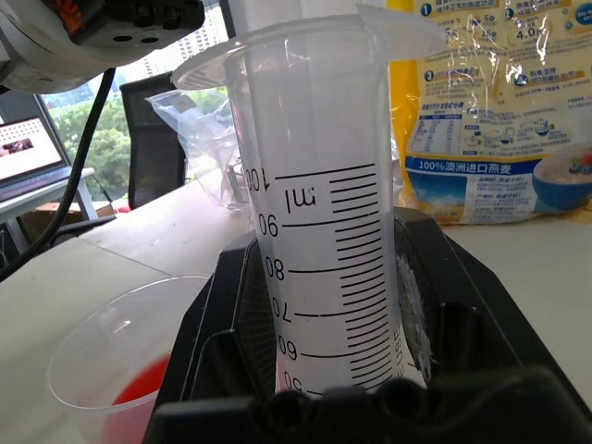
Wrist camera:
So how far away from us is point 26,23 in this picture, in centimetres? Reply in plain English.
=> 13.2 centimetres or so.
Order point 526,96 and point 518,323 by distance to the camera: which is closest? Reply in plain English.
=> Point 518,323 is nearer.
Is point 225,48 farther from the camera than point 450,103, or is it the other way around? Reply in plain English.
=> The more distant is point 450,103.
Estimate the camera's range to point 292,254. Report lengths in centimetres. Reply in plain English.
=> It's 7.8 centimetres away.
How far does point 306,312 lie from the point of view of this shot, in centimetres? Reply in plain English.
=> About 8.1 centimetres.
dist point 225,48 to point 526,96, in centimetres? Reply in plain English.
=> That's roughly 31.7 centimetres.
